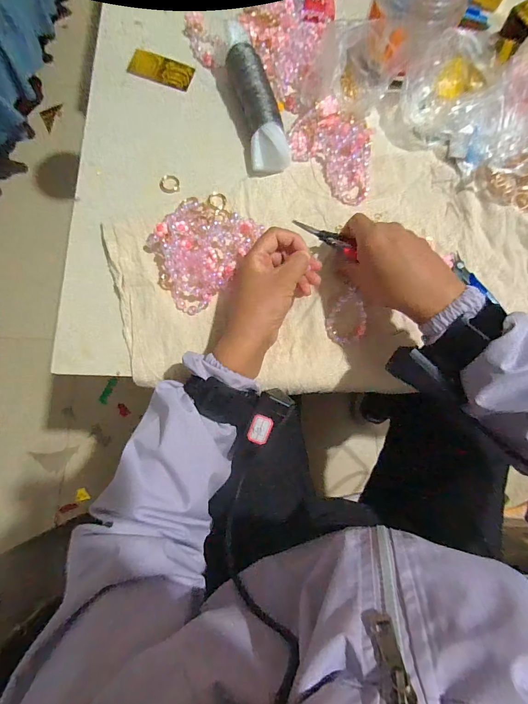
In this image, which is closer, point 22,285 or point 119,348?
point 119,348

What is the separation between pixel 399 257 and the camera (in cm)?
30.9

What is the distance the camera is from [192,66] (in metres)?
0.44

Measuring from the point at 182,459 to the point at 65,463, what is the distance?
705 millimetres

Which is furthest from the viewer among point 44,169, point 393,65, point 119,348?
point 44,169

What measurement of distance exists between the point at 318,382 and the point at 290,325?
7.3cm

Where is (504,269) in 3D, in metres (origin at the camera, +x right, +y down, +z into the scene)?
(0.298, -0.102, 0.413)

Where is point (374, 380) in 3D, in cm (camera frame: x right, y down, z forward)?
(12.3, 3.2, 37.2)

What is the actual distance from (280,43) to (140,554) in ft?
1.98

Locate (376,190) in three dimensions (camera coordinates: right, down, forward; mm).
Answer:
(143, -204, 422)

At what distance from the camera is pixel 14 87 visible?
80.0 centimetres

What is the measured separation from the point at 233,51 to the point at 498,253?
40.7 centimetres

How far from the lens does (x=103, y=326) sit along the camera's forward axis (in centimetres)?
37.3

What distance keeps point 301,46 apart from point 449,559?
580mm

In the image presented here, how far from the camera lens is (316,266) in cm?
36.2

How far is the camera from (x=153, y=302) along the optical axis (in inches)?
14.82

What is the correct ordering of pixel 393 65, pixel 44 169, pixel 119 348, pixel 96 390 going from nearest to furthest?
1. pixel 119 348
2. pixel 393 65
3. pixel 96 390
4. pixel 44 169

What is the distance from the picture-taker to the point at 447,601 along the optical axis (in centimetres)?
16.6

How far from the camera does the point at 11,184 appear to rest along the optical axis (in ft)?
3.02

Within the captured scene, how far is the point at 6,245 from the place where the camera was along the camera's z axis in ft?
2.83

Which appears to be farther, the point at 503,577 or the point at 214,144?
the point at 214,144

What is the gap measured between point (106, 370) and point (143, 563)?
19.9cm
